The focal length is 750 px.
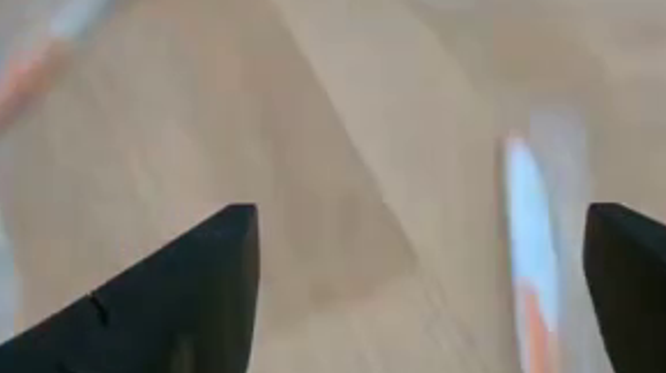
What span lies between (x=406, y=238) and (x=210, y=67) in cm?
9.6

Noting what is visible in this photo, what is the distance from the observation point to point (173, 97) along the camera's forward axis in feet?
0.820

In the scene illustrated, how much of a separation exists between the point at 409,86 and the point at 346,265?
7.2 centimetres

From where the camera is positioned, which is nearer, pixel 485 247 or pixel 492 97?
pixel 485 247

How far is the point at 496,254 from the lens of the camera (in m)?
0.207

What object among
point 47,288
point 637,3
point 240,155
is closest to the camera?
point 47,288

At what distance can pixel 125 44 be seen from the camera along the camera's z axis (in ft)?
0.880

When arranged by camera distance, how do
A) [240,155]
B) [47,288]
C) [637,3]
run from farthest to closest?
[637,3], [240,155], [47,288]

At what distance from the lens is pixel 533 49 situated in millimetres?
257

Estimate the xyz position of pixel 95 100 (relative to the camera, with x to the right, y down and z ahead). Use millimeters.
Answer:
(-80, -29, 251)

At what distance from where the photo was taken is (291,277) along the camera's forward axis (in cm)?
20.5

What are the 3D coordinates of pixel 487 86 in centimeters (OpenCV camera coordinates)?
(5.1, -3.4, 24.7)

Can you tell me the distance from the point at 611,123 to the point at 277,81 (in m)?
0.110

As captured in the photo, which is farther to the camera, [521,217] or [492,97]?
[492,97]

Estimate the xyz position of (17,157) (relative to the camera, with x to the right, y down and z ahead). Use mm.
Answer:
(-99, -9, 236)

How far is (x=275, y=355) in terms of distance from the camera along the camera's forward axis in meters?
0.192

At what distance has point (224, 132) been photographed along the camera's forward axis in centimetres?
23.9

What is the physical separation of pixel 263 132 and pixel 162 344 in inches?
6.80

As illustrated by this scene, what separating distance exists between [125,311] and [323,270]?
0.135 meters

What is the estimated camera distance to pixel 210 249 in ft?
0.289

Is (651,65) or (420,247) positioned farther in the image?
(651,65)

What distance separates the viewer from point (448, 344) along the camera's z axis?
0.192 meters
